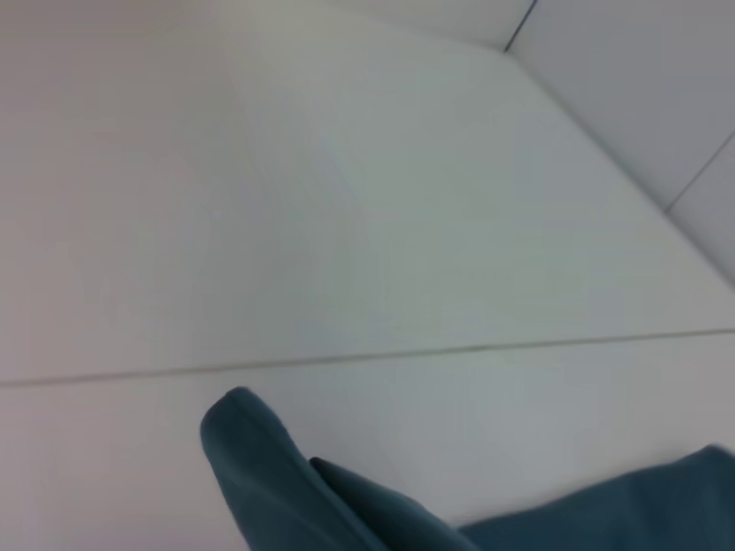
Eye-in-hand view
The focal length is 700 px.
How far does the camera sit from the spot at pixel <387, 390>? -> ~45.5 centimetres
How far does the camera sit from the spot at pixel <362, 187>? -> ~62.6 centimetres
How far does the camera sit from the spot at pixel <666, 358>? -> ~64.0 centimetres
How far does the camera sit from the spot at pixel <602, 509>? -> ~45.5 centimetres
How far does the camera sit from the spot at pixel <342, 180>? -> ~62.2 centimetres
How far does the camera sit from the spot at pixel <472, 405>? -> ~47.9 centimetres
depth of the spot at pixel <385, 44> -> ~91.7 centimetres
Let me check the distance from the spot at pixel <472, 405> to the spot at pixel <385, 44>. -> ~59.1 centimetres
